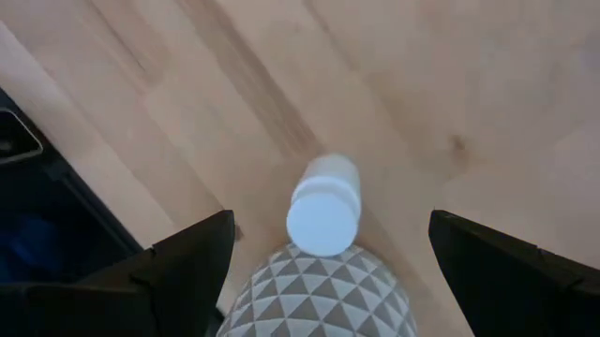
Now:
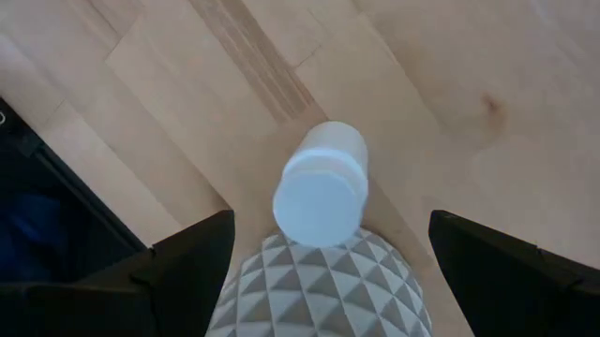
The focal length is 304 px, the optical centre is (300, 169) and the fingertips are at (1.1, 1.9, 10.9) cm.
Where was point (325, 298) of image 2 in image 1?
[327, 299]
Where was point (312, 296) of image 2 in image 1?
[316, 298]
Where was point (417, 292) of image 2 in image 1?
[403, 299]
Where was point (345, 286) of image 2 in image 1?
[343, 291]
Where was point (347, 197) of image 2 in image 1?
[346, 216]
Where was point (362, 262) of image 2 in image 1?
[356, 272]
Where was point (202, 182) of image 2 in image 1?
[213, 202]
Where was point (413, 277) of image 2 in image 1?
[400, 286]
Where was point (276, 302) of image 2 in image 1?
[286, 303]
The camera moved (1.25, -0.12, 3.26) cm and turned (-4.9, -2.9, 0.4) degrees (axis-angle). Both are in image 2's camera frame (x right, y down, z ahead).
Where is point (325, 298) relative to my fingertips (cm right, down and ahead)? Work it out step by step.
Match in image 1: (327, 299)
Lens distortion: small
With the camera's turn undone = (327, 299) rotated by (4.9, 2.9, -0.4) degrees = (342, 270)
Parallax in y = 270 − 298 = -28 px
Pixels from centre = 270 − 169 = 101 px
Depth = (focal length × move down − pixels from centre × move ahead) / parallax = (304 × (-0.12) − 101 × 3.26) / (-28) = (-36.48 − 329.26) / (-28) = -365.74 / (-28) = 13.1 cm
Right of the camera = (x − centre x) × depth / focal length = (325 − 300) × 13.1 / 304 = 1.1 cm
Down from the camera = (y − centre y) × depth / focal length = (298 − 169) × 13.1 / 304 = 5.6 cm
Offset = (right, down, depth) − fingertips = (1.1, 5.6, 13.1) − (1.1, 1.9, 10.9) = (0.0, 3.7, 2.2) cm
Would closing now pinch that exact spot? no
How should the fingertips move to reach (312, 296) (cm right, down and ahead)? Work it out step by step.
Match in image 1: (316, 298)
Lens distortion: small
With the camera's turn undone = (316, 298) rotated by (4.9, 2.9, -0.4) degrees = (332, 269)
Parallax in y = 269 − 296 = -27 px
Pixels from centre = 269 − 169 = 100 px
Depth = (focal length × move down − pixels from centre × move ahead) / parallax = (304 × (-0.12) − 100 × 3.26) / (-27) = (-36.48 − 326) / (-27) = -362.48 / (-27) = 13.4 cm
Right of the camera = (x − centre x) × depth / focal length = (312 − 300) × 13.4 / 304 = 0.5 cm
Down from the camera = (y − centre y) × depth / focal length = (296 − 169) × 13.4 / 304 = 5.6 cm
Offset = (right, down, depth) − fingertips = (0.5, 5.6, 13.4) − (1.1, 1.9, 10.9) = (-0.6, 3.7, 2.5) cm
Would closing now pinch that exact spot? no
